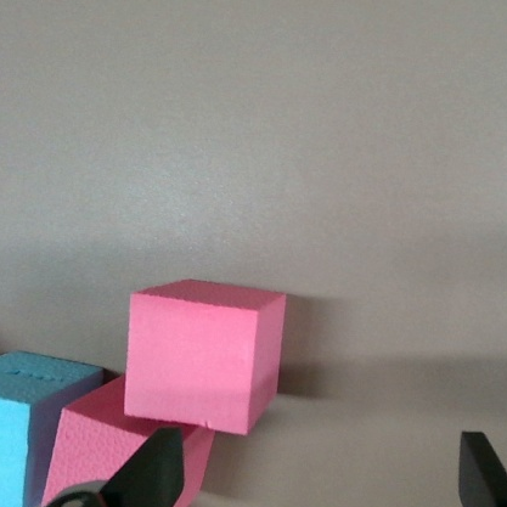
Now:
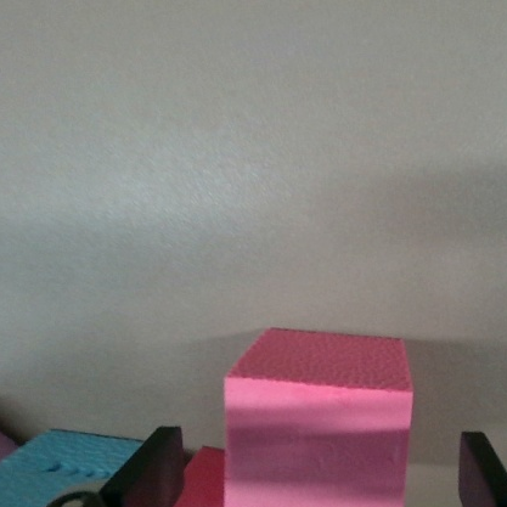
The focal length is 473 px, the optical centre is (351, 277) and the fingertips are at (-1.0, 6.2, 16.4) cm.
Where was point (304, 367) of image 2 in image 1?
[194, 296]
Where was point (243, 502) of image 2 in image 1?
[138, 387]
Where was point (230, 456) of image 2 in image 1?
[131, 351]
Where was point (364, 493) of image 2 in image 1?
[223, 384]
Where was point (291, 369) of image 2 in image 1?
[181, 294]
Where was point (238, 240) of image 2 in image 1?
[177, 217]
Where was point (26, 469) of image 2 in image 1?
out of view
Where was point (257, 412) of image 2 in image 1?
[151, 320]
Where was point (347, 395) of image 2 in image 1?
[213, 311]
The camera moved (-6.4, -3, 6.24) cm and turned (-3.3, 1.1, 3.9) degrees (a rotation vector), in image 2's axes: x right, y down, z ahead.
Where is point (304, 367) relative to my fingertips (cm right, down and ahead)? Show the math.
Same point in image 1: (194, 296)
Lens distortion: small
Without the rotation = (194, 296) rotated by (3.3, -1.1, -3.9) degrees = (185, 280)
Disparity in x = 185 - 304 = -119 px
Pixels from centre = 185 - 351 = -166 px
Depth = (focal length · move right - pixels from centre · move ahead) / disparity = (473 · (-6.4) - (-166) · 6.24) / (-119) = (-3027.2 - (-1035.84)) / (-119) = -1991.36 / (-119) = 16.7 cm
Right of the camera = (x - centre x) · depth / focal length = (304 - 351) · 16.7 / 473 = -1.7 cm
Down from the camera = (y - centre y) · depth / focal length = (367 - 277) · 16.7 / 473 = 3.2 cm
From the fingertips = (right, down, depth) - fingertips = (-1.7, 3.2, 16.7) - (-1.0, 6.2, 16.4) = (-0.7, -3.0, 0.3) cm
Between the fingers? no
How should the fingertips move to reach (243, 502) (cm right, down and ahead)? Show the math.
Same point in image 1: (138, 387)
Lens distortion: small
Without the rotation = (138, 387) rotated by (3.3, -1.1, -3.9) degrees = (137, 374)
Disparity in y = 374 - 502 = -128 px
Pixels from centre = 374 - 277 = 97 px
Depth = (focal length · move down - pixels from centre · move ahead) / disparity = (473 · (-3) - 97 · 6.24) / (-128) = (-1419 - 605.28) / (-128) = -2024.28 / (-128) = 15.8 cm
Right of the camera = (x - centre x) · depth / focal length = (243 - 351) · 15.8 / 473 = -3.6 cm
Down from the camera = (y - centre y) · depth / focal length = (502 - 277) · 15.8 / 473 = 7.5 cm
From the fingertips = (right, down, depth) - fingertips = (-3.6, 7.5, 15.8) - (-1.0, 6.2, 16.4) = (-2.6, 1.3, -0.6) cm
Between the fingers? maybe
